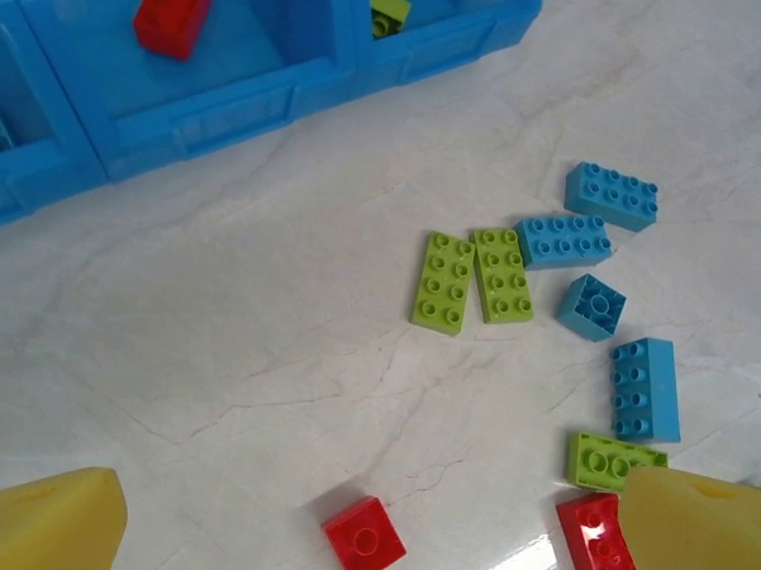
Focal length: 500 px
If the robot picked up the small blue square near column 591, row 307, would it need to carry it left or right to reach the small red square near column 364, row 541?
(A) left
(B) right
(A)
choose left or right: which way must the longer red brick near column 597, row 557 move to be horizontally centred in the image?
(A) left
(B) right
(A)
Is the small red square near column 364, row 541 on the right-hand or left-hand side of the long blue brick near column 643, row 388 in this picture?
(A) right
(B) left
(B)
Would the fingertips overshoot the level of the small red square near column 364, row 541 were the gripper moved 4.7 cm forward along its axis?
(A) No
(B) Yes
(A)
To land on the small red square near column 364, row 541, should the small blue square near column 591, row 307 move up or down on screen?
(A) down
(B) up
(A)
